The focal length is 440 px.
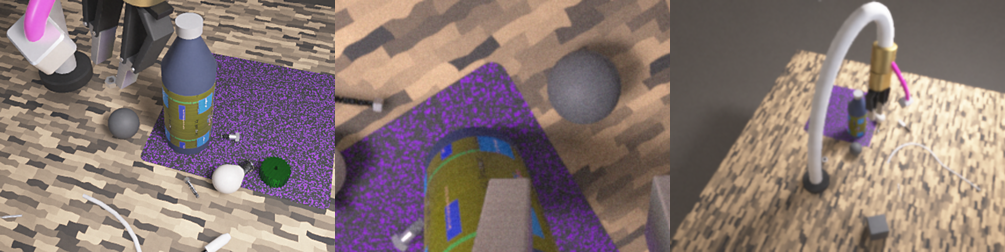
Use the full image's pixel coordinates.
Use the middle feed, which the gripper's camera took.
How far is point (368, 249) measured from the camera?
0.32 metres

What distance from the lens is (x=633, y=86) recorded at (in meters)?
0.30

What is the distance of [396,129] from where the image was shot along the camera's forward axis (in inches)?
11.31

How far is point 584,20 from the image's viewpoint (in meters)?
0.28

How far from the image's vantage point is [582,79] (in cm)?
24.7

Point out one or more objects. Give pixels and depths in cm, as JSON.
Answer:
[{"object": "bolt", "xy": [356, 101], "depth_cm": 27.1}, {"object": "ball", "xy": [584, 86], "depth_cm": 24.7}, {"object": "bottle", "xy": [452, 243], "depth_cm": 19.9}]

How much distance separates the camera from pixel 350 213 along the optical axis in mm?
308

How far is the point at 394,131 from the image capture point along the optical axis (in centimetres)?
28.8

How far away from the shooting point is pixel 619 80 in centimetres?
25.7
